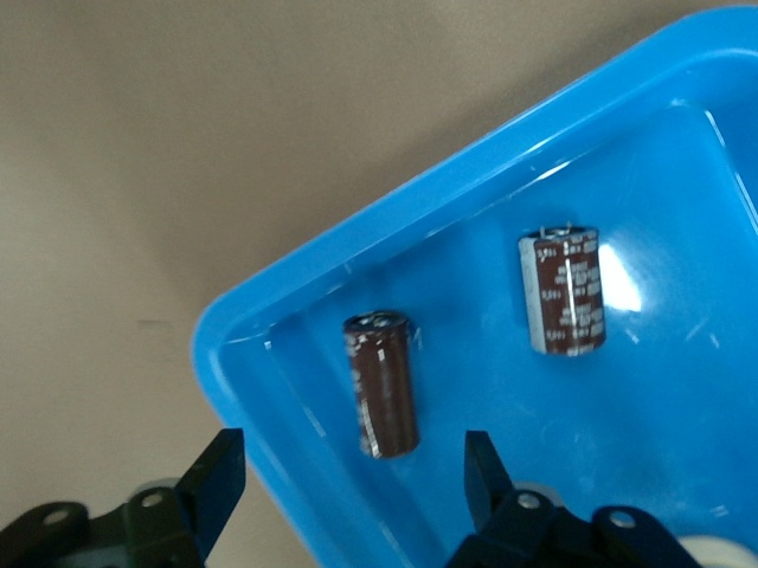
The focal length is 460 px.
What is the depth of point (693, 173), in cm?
17.8
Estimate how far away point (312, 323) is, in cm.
22.7
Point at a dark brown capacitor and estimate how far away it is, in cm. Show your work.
Position in the image: (377, 334)
Edge pixels: (374, 311), (388, 457)
Span in pixels = √((388 − 374)² + (457 − 311)²) = 147 px
Real span ≈ 6.6 cm
Depth = focal length × real span ÷ span in pixels = 460 × 6.6 ÷ 147 = 20.7 cm
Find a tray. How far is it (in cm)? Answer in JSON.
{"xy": [641, 153], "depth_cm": 18.0}
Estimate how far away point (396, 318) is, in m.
0.206
